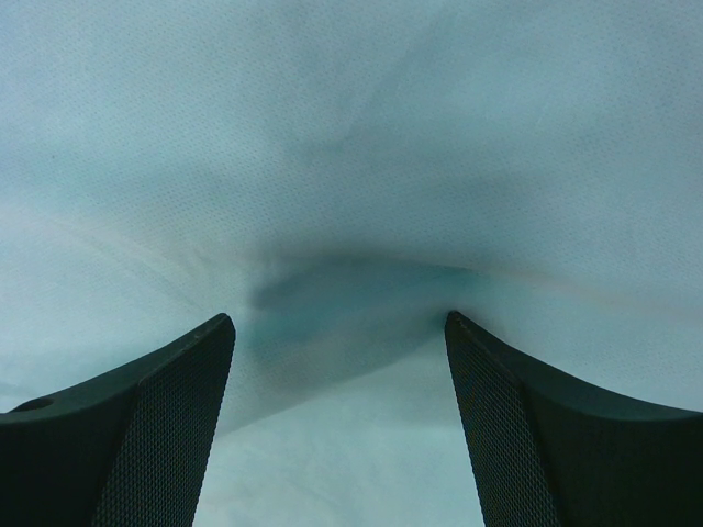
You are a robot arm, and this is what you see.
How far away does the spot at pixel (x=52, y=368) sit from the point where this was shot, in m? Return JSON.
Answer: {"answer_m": 0.196}
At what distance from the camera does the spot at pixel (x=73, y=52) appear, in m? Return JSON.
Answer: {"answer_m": 0.134}
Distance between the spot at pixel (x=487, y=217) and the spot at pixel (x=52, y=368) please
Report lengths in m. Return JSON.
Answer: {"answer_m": 0.201}
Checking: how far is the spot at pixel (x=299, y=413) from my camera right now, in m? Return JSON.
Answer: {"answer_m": 0.184}
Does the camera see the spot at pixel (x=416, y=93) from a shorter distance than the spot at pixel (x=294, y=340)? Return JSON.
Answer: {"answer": true}
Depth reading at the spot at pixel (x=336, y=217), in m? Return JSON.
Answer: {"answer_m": 0.143}
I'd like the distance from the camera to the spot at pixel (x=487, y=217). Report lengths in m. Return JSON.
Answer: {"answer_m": 0.136}
